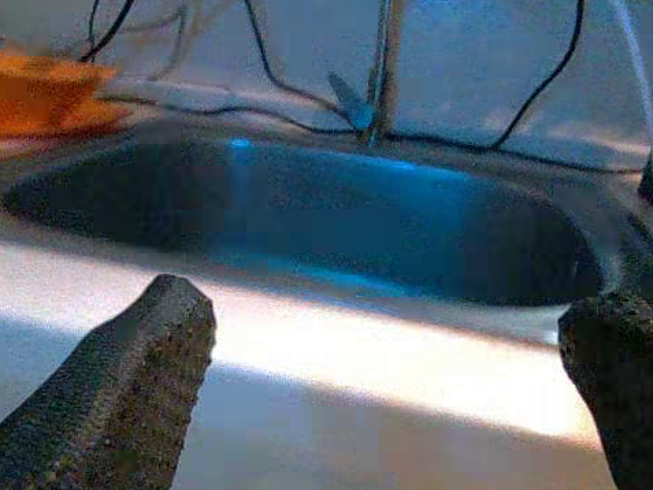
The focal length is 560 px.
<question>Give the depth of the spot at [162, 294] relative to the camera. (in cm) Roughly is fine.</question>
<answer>9 centimeters.</answer>
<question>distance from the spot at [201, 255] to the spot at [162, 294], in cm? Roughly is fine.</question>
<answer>57 centimeters.</answer>
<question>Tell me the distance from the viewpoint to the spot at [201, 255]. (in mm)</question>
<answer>650 millimeters.</answer>
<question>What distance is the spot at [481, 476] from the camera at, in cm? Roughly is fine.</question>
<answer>21 centimeters.</answer>
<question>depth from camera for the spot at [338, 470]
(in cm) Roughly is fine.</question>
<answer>23 centimeters.</answer>
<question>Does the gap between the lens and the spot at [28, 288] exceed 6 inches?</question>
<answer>Yes.</answer>
